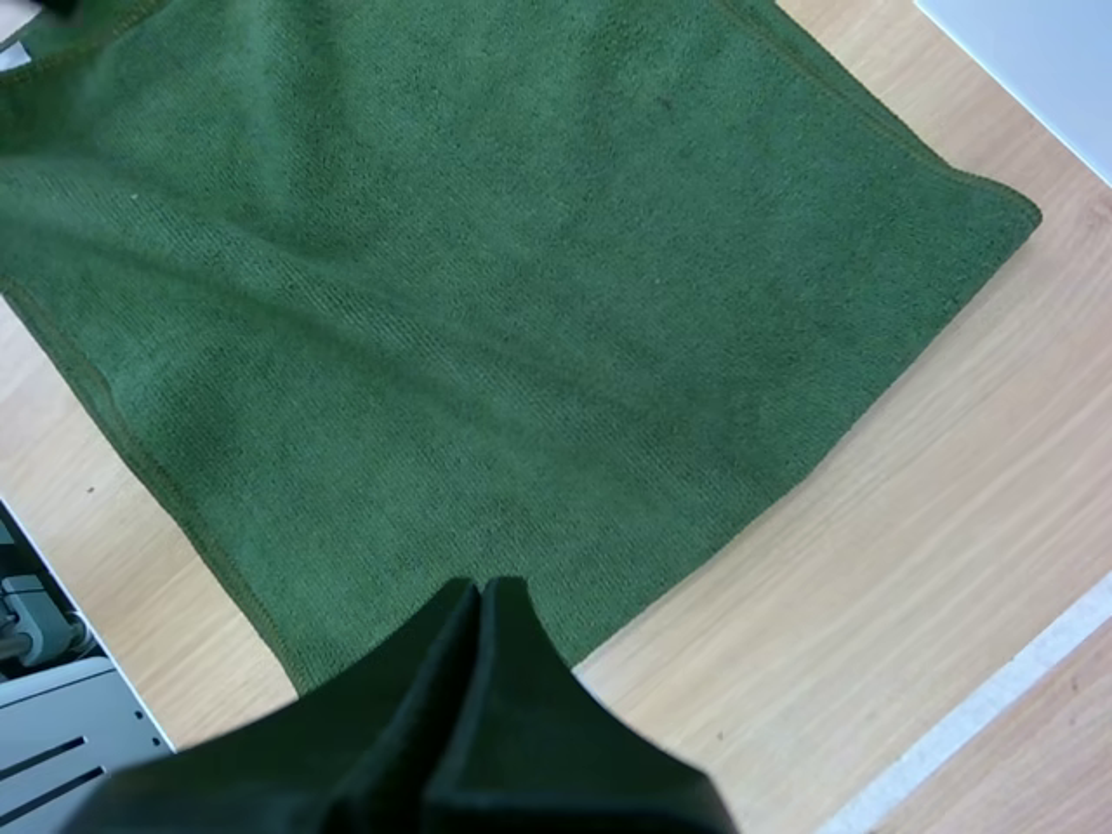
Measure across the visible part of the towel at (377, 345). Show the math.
True size ≈ 38.2 cm
Opposite edges: (40, 345), (926, 345)
Apparent size = 926 - 40 = 886 px
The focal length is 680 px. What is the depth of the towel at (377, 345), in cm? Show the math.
Distance = focal length * true size / apparent size = 680 * 38.2 / 886 = 29.3 cm
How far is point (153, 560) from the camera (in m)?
0.287
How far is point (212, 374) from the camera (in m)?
0.292
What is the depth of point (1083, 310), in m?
0.270
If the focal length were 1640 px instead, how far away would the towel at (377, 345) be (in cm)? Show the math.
Distance = focal length * true size / apparent size = 1640 * 38.2 / 886 = 70.7 cm
